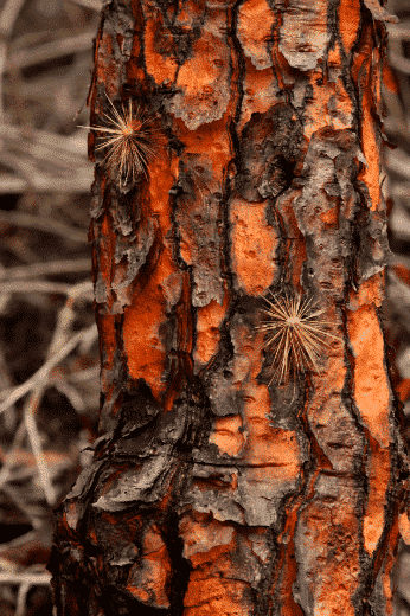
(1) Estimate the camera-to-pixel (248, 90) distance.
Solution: 502 mm.
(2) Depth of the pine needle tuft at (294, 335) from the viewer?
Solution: 500 mm.
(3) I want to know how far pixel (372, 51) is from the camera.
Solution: 512 mm.
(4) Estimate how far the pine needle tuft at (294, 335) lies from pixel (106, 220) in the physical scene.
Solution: 138 mm.
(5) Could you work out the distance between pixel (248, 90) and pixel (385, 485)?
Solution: 245 mm.
